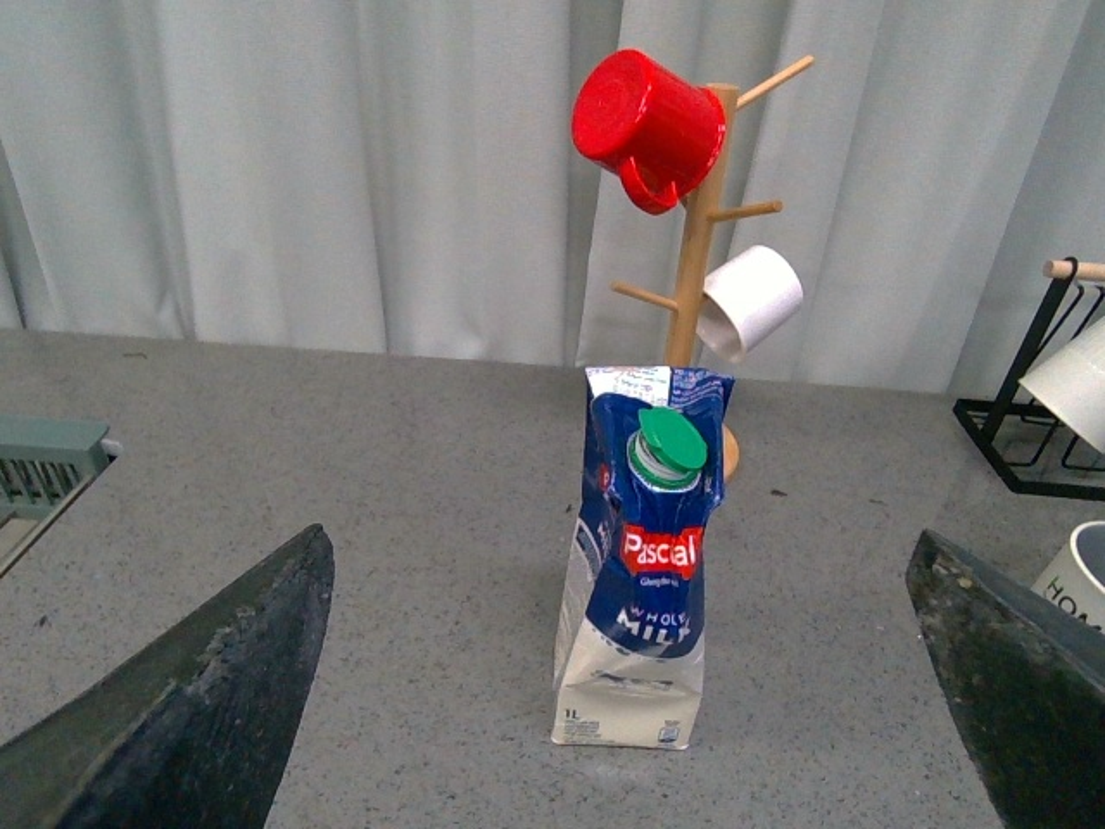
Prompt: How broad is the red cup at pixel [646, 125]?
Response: Approx. 9.2 cm

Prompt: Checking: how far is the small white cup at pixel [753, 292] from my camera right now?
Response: Approx. 51.2 cm

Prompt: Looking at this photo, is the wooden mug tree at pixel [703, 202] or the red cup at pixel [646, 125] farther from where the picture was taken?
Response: The wooden mug tree

